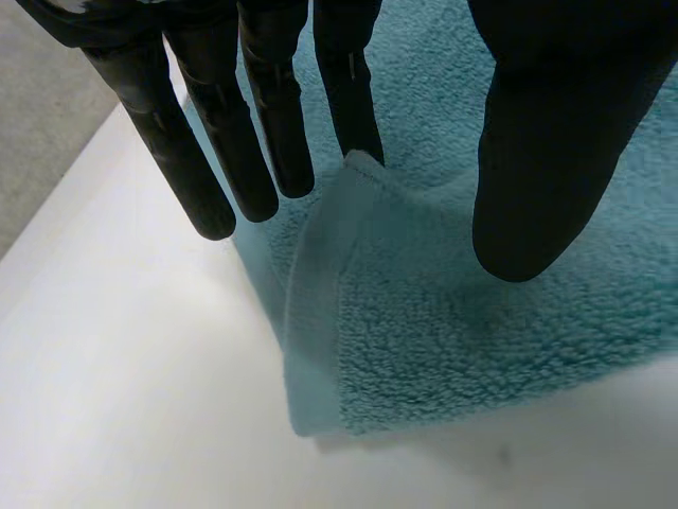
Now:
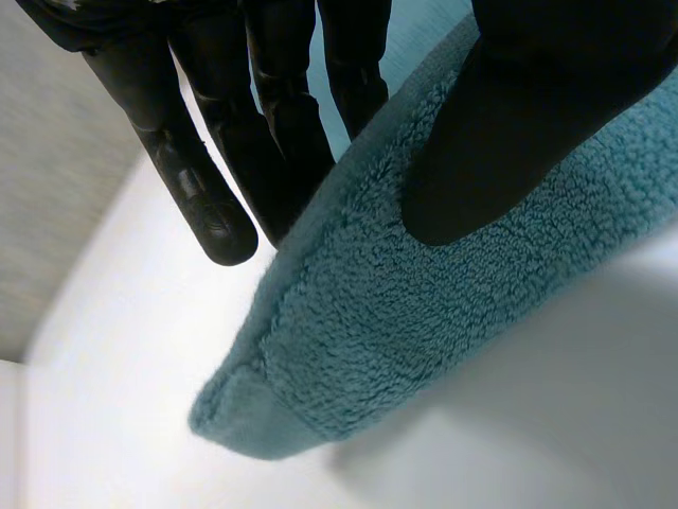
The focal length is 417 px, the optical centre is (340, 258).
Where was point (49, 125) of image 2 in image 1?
out of view
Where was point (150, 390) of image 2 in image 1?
[66, 467]
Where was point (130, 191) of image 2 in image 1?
[49, 212]
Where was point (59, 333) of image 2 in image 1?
out of view
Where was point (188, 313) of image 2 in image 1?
[121, 363]
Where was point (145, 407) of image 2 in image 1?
[57, 492]
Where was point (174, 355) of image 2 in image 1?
[101, 419]
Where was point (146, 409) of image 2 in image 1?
[58, 495]
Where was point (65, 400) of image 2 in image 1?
out of view
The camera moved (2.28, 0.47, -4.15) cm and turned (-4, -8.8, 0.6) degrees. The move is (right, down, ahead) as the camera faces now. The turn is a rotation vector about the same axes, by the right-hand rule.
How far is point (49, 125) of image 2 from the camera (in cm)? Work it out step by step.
In image 1: out of view, so can't triangulate
Estimated depth ≈ 53.5 cm
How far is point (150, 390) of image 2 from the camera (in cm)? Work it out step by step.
In image 1: (66, 467)
Lens distortion: small
Corrected for the turn = (66, 467) rotated by (4, 8.8, -0.6) degrees = (158, 419)
Shift in y = 419 - 390 = 29 px
Pixels from centre = 419 - 258 = 161 px
Depth = (focal length × move down - pixels from centre × move ahead) / shift = (417 × 0.47 - 161 × (-4.15)) / 29 = (195.99 - (-668.15)) / 29 = 864.14 / 29 = 29.8 cm
